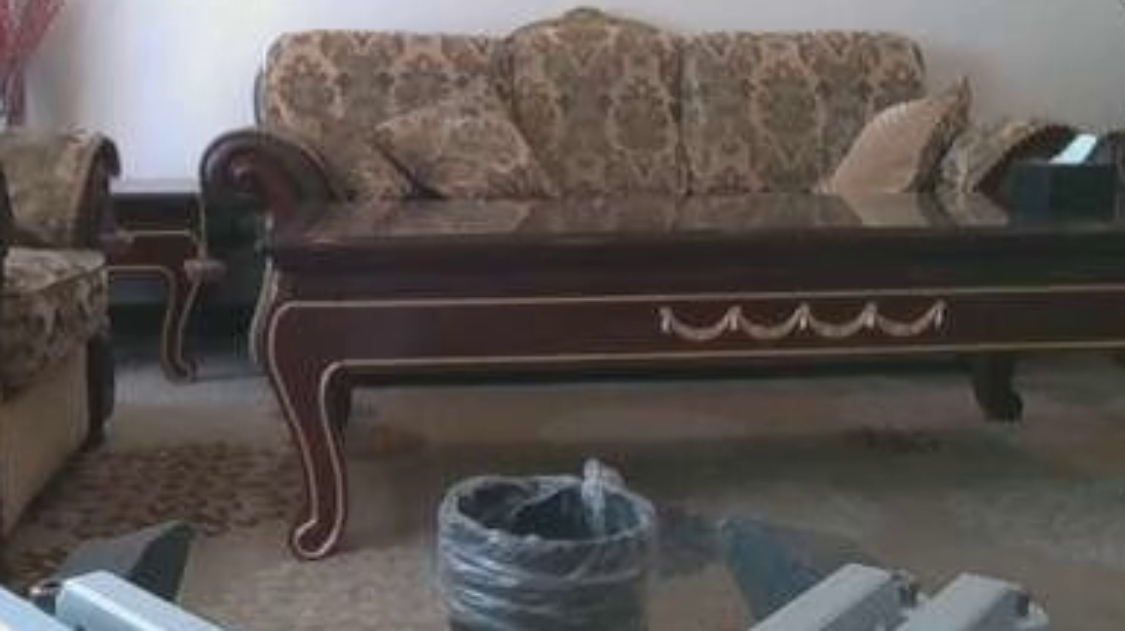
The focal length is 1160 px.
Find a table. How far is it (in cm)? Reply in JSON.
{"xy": [778, 319], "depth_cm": 179.0}
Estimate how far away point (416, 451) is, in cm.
239.5
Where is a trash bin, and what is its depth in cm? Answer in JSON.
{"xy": [547, 553], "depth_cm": 112.8}
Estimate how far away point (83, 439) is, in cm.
232.0
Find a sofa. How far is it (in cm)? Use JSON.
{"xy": [600, 118], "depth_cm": 349.1}
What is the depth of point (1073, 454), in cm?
230.1
